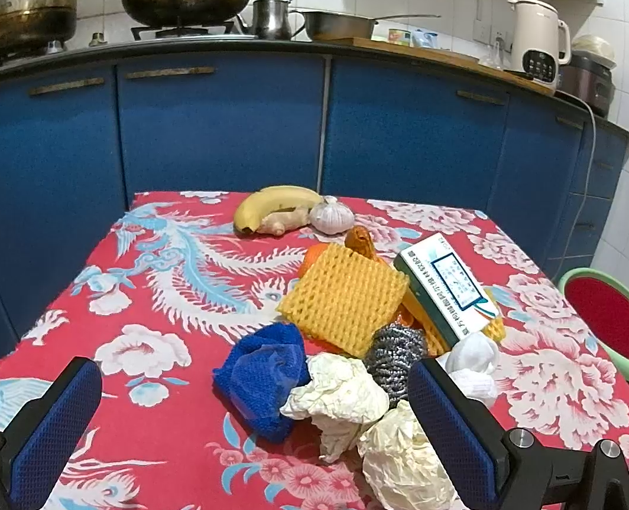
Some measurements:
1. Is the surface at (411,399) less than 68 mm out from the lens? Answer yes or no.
No.
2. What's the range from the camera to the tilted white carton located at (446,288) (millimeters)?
278 mm.
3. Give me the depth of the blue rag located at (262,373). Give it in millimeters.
210 mm.
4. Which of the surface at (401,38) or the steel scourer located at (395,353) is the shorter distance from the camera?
The steel scourer located at (395,353).
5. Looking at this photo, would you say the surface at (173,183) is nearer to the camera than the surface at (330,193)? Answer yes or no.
Yes.
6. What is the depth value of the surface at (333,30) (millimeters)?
801 mm.
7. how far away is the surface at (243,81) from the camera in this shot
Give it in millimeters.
583 mm.
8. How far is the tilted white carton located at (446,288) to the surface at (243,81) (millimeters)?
503 mm.
